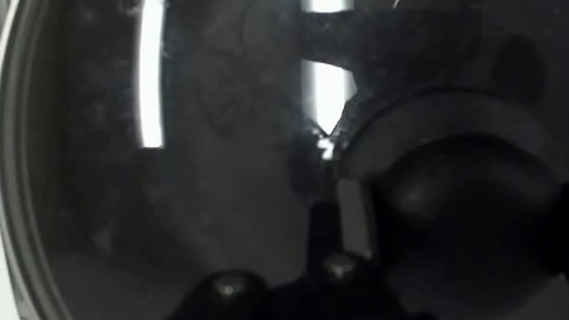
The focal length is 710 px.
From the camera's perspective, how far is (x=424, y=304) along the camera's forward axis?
156 mm

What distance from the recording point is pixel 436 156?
0.153 meters

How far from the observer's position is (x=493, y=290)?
156 mm

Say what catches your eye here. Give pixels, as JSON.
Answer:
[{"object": "dark shiny domed lid", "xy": [439, 40]}]

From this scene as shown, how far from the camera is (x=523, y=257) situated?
155 millimetres

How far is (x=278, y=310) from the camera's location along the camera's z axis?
0.120 m

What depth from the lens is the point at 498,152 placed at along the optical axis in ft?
0.503

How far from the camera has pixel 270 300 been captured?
119mm

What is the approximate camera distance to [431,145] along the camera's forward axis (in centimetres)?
15.5
